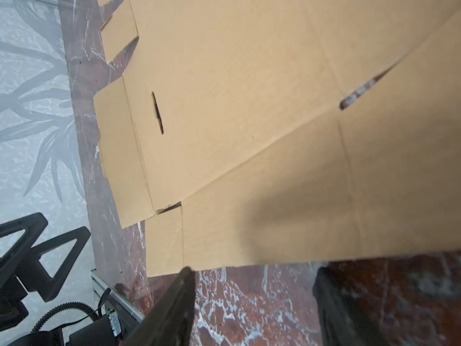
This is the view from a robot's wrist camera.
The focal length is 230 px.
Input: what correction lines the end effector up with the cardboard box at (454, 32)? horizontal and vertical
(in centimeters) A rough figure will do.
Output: right: 5 centimeters, up: 9 centimeters
